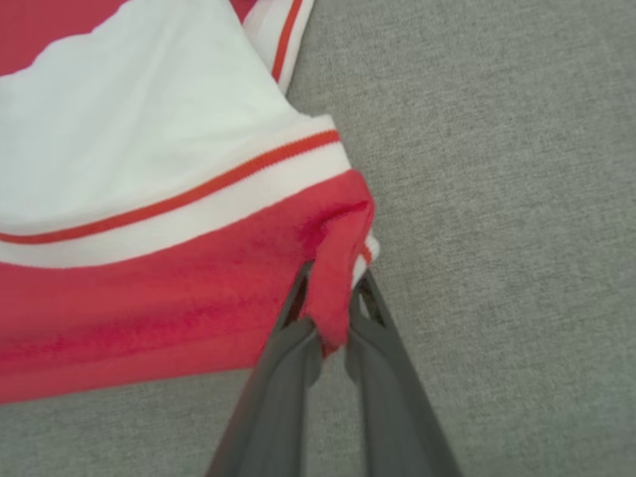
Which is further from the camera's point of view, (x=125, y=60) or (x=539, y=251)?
(x=125, y=60)

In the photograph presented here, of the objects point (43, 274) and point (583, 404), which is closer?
point (583, 404)

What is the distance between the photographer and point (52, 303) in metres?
0.129

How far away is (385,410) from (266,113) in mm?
101

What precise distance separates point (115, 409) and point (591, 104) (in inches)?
7.56

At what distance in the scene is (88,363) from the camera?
5.04 inches

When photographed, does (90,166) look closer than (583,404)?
No

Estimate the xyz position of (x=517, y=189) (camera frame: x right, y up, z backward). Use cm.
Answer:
(6.5, 1.6, -12.5)

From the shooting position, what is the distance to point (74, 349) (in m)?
0.130

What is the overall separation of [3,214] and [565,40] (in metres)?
0.214

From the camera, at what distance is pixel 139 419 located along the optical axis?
0.126 metres

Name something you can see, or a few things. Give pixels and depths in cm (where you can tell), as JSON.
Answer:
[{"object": "white sleeve", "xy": [116, 139], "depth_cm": 13.6}, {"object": "bunched red fabric", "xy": [333, 287]}]

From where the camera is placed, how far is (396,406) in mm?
62

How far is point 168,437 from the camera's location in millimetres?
124

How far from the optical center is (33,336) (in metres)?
0.129

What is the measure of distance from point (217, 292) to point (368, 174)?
0.065m

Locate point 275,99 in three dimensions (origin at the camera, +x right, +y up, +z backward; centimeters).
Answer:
(-1.4, 4.7, -12.9)

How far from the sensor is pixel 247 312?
0.408ft
